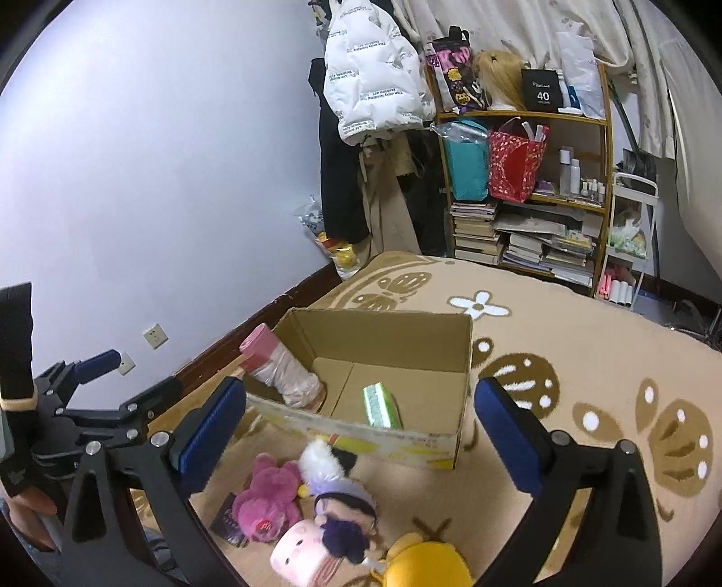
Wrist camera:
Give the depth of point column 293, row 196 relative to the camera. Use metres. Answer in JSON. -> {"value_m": 1.218}
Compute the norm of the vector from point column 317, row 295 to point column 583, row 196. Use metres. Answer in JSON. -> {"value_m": 1.366}
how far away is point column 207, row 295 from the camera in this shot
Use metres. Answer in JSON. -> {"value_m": 1.079}
